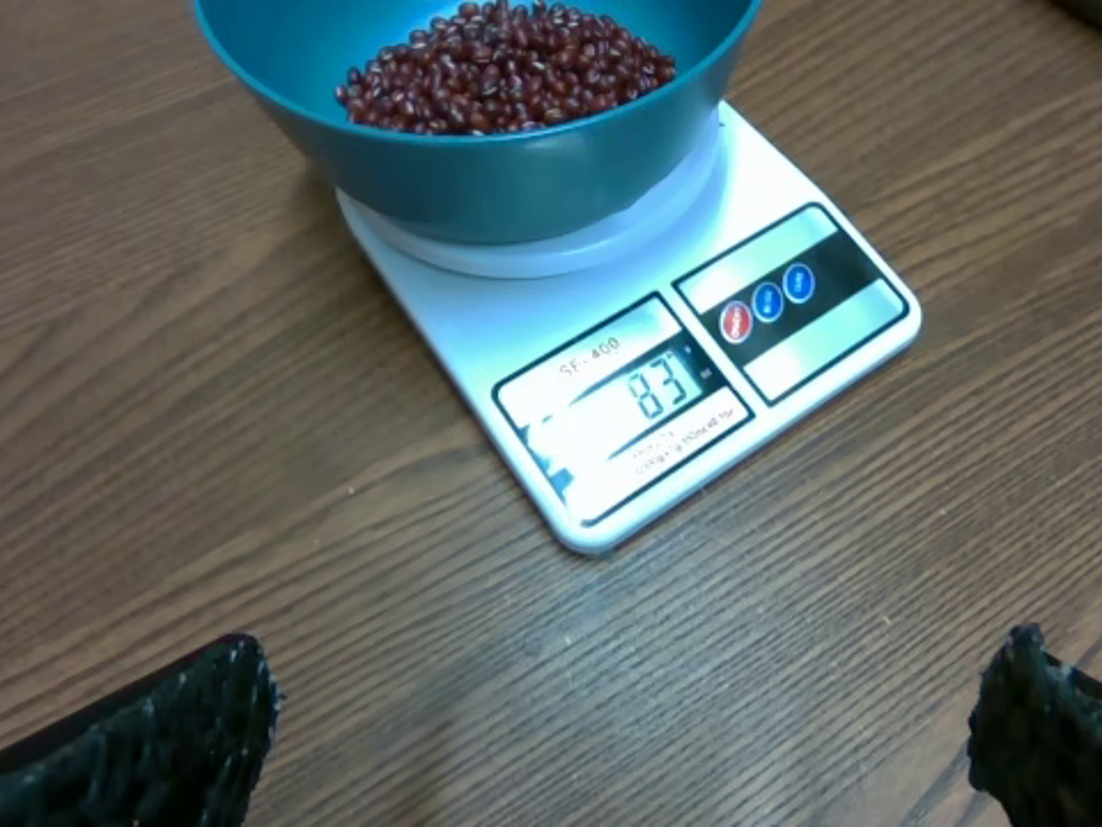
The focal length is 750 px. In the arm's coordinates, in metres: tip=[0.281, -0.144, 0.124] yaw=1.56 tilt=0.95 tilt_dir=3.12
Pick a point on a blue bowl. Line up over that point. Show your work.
Blue bowl: pixel (494, 187)
Where the gripper would land: (629, 754)
Offset right in the picture ≈ -0.037 m
Offset up in the picture ≈ 0.129 m
Picture right, in the arm's axes = (cos(yaw), sin(yaw)) = (cos(1.56), sin(1.56)) = (0.011, 1.000)
Picture up, in the arm's axes = (-sin(yaw), cos(yaw)) = (-1.000, 0.011)
Move = offset right × picture right + offset up × picture up = -0.037 × (0.011, 1.000) + 0.129 × (-1.000, 0.011) = (-0.129, -0.036) m
Target = tip + move = (0.281, -0.144) + (-0.129, -0.036) = (0.152, -0.180) m
Distance to move = √((-0.129)² + (-0.036)²) = 0.134 m
Lined up already (within 0.02 m)? 0.134 ≥ 0.02, so no
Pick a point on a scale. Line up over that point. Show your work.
Scale: pixel (643, 341)
Where the gripper would land: (629, 754)
Offset right in the picture ≈ 0.003 m
Offset up in the picture ≈ 0.124 m
Picture right, in the arm's axes = (cos(yaw), sin(yaw)) = (cos(1.56), sin(1.56)) = (0.011, 1.000)
Picture up, in the arm's axes = (-sin(yaw), cos(yaw)) = (-1.000, 0.011)
Move = offset right × picture right + offset up × picture up = 0.003 × (0.011, 1.000) + 0.124 × (-1.000, 0.011) = (-0.124, 0.004) m
Target = tip + move = (0.281, -0.144) + (-0.124, 0.004) = (0.157, -0.140) m
Distance to move = √((-0.124)² + 0.004²) = 0.124 m
Lined up already (within 0.02 m)? 0.124 ≥ 0.02, so no
